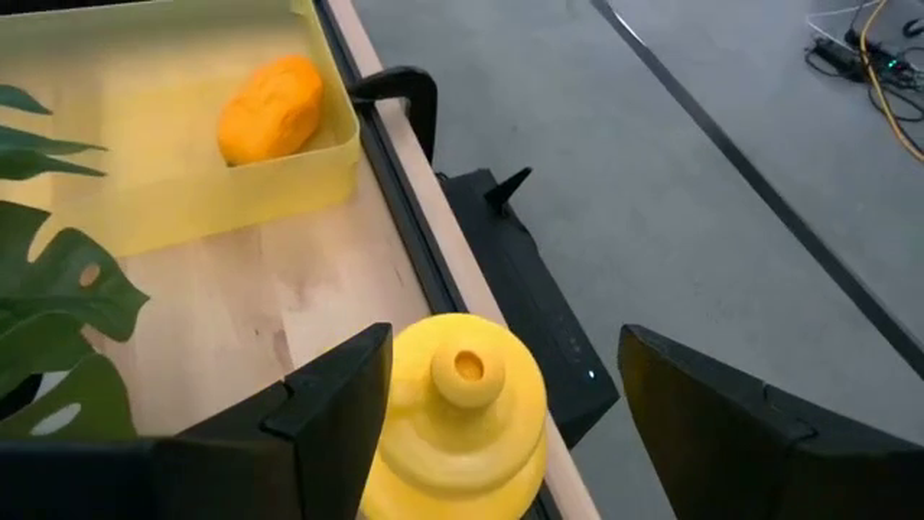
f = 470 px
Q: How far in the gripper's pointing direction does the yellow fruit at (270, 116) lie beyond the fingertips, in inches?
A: 10.2 in.
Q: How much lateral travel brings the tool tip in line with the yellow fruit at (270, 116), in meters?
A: 0.150 m to the left.
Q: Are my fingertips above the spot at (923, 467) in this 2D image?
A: Yes.
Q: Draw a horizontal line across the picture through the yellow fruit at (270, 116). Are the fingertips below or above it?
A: Below.
